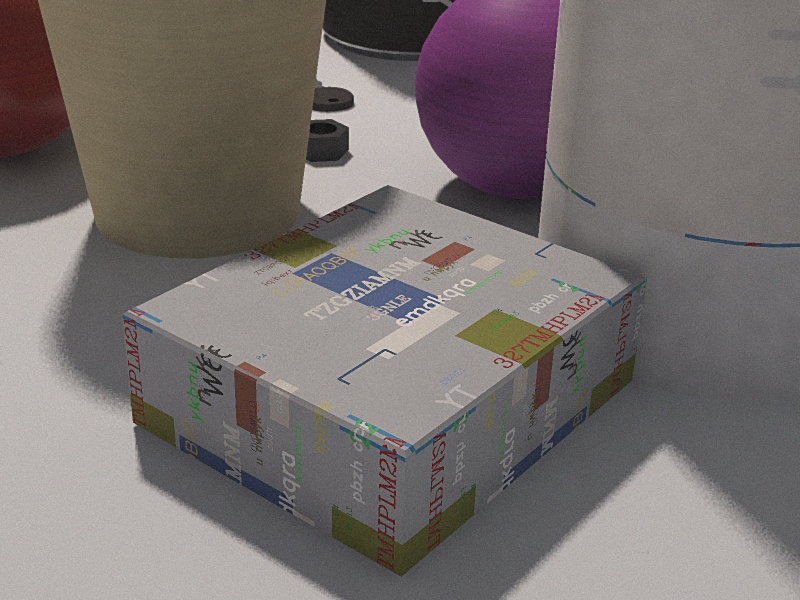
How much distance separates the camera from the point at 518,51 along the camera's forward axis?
1.084 feet

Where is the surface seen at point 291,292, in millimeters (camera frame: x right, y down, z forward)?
(-23, -2, 259)

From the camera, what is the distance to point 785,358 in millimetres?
275

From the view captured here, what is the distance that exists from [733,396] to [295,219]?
5.48 inches

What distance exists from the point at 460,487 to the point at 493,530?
1.3 cm

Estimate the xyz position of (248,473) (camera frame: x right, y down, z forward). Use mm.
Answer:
(-31, 35, 243)

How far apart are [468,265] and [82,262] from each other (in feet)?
0.39

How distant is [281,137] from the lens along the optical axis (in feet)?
1.07

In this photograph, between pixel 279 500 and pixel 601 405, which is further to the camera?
pixel 601 405

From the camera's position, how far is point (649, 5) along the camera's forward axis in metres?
0.25

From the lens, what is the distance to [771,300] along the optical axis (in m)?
0.27

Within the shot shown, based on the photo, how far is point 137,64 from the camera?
0.979ft

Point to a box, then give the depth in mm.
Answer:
(384, 366), 234 mm

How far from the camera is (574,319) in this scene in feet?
0.83

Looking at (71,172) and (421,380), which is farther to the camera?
(71,172)

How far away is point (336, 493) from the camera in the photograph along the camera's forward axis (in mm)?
227

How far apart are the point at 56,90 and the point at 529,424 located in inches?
7.75

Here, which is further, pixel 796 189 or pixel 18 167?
pixel 18 167
